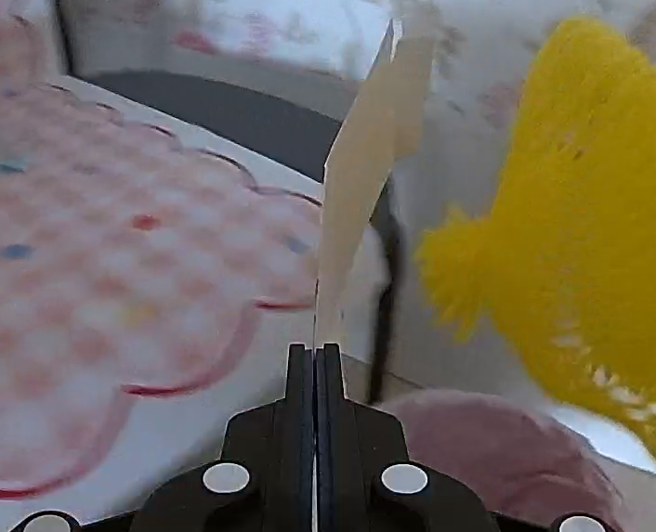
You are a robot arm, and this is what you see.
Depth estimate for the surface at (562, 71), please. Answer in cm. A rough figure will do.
approximately 20 cm
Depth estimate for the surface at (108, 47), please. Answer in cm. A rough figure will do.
approximately 78 cm
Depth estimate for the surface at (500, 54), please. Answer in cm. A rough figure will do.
approximately 56 cm
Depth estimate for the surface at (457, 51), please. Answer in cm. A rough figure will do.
approximately 58 cm
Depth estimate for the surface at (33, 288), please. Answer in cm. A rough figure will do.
approximately 25 cm
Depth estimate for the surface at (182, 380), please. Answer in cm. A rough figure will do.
approximately 23 cm
